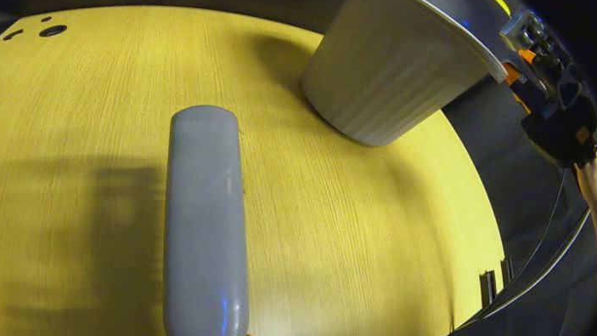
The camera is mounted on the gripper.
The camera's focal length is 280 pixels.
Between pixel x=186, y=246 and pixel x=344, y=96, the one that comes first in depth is pixel x=186, y=246.
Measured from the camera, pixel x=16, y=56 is 23 cm away.
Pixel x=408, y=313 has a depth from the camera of 29 cm.
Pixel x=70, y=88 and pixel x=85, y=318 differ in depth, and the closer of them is pixel x=85, y=318.
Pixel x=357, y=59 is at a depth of 30 cm.
